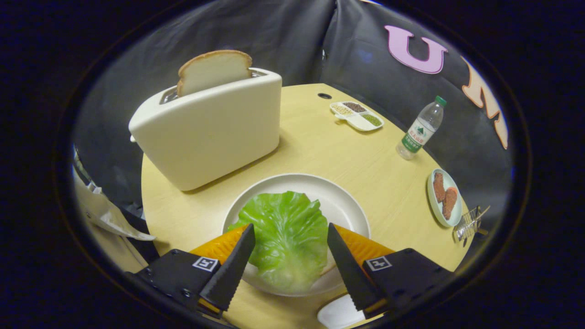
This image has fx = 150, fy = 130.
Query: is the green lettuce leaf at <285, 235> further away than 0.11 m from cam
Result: Yes
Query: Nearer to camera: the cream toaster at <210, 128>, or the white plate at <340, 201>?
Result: That's the cream toaster.
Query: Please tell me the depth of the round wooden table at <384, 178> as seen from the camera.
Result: Estimated at 0.290 m.
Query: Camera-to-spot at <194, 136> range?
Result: About 0.141 m.
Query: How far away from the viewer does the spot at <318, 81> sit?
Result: Looks like 0.737 m.
